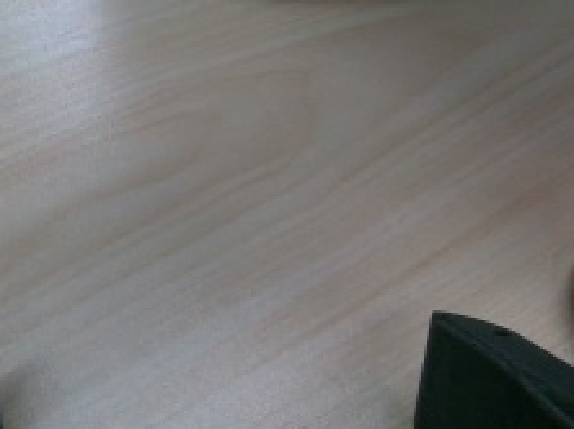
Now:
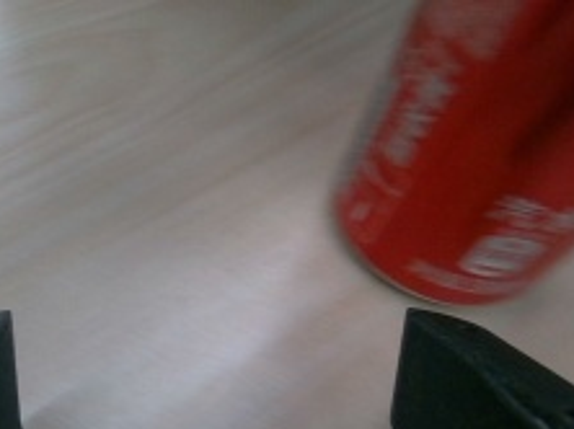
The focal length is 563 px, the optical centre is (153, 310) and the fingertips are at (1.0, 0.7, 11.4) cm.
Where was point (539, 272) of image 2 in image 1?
out of view
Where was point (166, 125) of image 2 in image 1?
[341, 192]
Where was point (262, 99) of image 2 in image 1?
[457, 160]
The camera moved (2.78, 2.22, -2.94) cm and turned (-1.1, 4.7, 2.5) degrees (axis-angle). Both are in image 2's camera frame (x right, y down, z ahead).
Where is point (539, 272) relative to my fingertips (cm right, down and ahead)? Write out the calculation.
Same point in image 1: out of view, so can't triangulate
Depth by eye ~ 12.5 cm
Right of the camera = (x - centre x) * depth / focal length = (539 - 153) * 12.5 / 563 = 8.6 cm
Down from the camera = (y - centre y) * depth / focal length = (272 - 310) * 12.5 / 563 = -0.8 cm
From the fingertips = (right, down, depth) - fingertips = (8.6, -0.8, 12.5) - (1.0, 0.7, 11.4) = (7.6, -1.5, 1.1) cm
Is that point where the fingertips would close? no
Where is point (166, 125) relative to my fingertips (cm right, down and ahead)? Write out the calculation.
Same point in image 1: (341, 192)
Lens distortion: small
Without the rotation = (341, 192) rotated by (1.1, -4.7, -2.5) degrees = (286, 177)
Parallax in x = 286 - 166 = 120 px
Pixels from centre = 286 - 153 = 133 px
Depth = (focal length * move right - pixels from centre * move ahead) / parallax = (563 * 2.78 - 133 * (-2.94)) / 120 = (1565.14 - (-391.02)) / 120 = 1956.16 / 120 = 16.3 cm
Right of the camera = (x - centre x) * depth / focal length = (166 - 153) * 16.3 / 563 = 0.4 cm
Down from the camera = (y - centre y) * depth / focal length = (125 - 310) * 16.3 / 563 = -5.4 cm
From the fingertips = (right, down, depth) - fingertips = (0.4, -5.4, 16.3) - (1.0, 0.7, 11.4) = (-0.6, -6.1, 4.9) cm
Is that point where the fingertips would close? no
